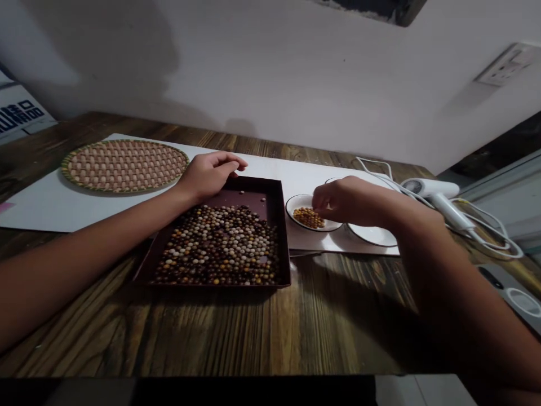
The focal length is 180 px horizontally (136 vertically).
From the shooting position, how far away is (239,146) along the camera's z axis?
1.806 ft

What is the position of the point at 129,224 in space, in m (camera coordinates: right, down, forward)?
(-0.165, 0.032, 0.204)

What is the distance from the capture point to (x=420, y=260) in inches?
7.67

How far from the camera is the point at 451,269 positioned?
0.595 feet

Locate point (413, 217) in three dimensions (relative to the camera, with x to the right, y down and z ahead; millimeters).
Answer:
(151, 21, 189)

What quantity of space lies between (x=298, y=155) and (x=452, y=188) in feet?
1.48

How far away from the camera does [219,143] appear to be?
543 mm

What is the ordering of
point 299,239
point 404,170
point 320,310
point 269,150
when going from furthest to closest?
point 404,170
point 269,150
point 299,239
point 320,310

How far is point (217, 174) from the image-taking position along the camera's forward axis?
0.815 ft

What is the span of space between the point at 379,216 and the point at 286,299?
0.647 ft

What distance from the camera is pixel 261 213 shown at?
34.1 centimetres

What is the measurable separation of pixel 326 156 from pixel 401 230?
0.49 metres

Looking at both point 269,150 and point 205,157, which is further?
point 269,150

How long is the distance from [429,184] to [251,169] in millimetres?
474

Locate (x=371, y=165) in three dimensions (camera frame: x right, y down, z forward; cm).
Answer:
(36.2, -18.0, 63.9)

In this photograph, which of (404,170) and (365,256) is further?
(404,170)

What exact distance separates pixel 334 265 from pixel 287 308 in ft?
0.39

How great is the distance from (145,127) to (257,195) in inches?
18.24

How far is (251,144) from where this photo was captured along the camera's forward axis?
572mm

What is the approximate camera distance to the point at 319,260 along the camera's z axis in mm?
309

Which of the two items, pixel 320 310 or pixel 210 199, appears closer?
pixel 320 310

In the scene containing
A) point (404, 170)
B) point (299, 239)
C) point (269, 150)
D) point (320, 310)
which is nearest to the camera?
point (320, 310)

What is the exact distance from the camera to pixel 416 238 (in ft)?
0.62
